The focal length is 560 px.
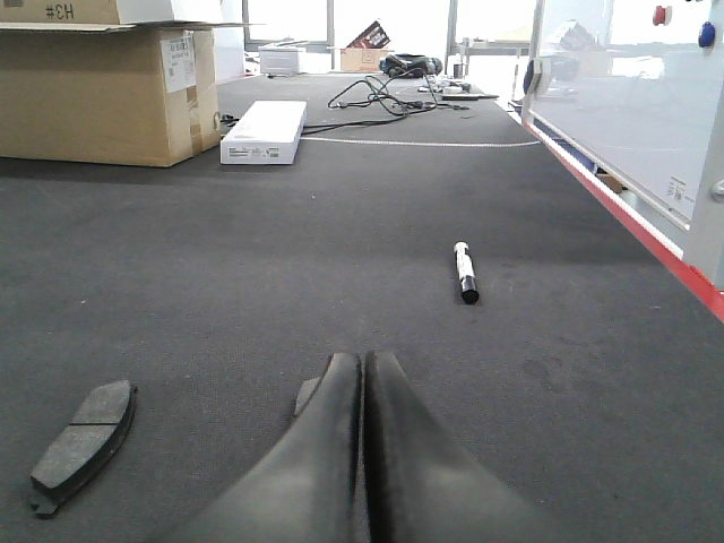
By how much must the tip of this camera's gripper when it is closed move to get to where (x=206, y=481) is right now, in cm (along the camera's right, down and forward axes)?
(-9.2, 10.7, 22.1)

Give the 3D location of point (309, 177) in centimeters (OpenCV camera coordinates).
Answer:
(-9.2, -14.2, 102.1)

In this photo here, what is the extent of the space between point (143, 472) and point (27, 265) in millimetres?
396

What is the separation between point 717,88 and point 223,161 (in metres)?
0.814

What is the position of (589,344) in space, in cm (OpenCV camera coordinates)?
(20.0, 7.8, 49.1)

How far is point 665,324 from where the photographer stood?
52.8 centimetres

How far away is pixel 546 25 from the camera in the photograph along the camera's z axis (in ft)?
5.165

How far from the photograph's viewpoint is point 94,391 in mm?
405

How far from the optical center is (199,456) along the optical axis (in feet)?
1.184

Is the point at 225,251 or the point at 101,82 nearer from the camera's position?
the point at 225,251

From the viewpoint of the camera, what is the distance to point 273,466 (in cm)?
7.6

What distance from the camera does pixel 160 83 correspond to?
3.284ft

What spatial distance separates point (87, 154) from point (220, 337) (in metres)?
0.748

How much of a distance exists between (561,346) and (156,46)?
0.847m

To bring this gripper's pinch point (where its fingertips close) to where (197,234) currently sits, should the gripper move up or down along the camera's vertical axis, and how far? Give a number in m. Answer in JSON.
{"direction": "up", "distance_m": 0.056}

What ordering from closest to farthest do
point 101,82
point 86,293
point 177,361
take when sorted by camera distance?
point 177,361
point 86,293
point 101,82

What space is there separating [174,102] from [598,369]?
0.884m

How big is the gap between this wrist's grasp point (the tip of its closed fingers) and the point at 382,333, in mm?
386

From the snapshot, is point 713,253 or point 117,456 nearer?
point 117,456

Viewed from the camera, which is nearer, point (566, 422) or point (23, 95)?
point (566, 422)

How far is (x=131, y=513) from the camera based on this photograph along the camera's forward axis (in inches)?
12.57

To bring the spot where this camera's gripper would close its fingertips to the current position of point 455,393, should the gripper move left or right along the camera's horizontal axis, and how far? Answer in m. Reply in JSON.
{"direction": "right", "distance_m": 0.072}

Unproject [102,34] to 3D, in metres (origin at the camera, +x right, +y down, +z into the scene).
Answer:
(-0.441, -0.379, 0.970)

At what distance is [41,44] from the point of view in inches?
39.28

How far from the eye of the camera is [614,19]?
3.254ft

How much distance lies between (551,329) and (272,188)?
569mm

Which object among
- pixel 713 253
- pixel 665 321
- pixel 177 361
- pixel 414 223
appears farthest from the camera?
pixel 414 223
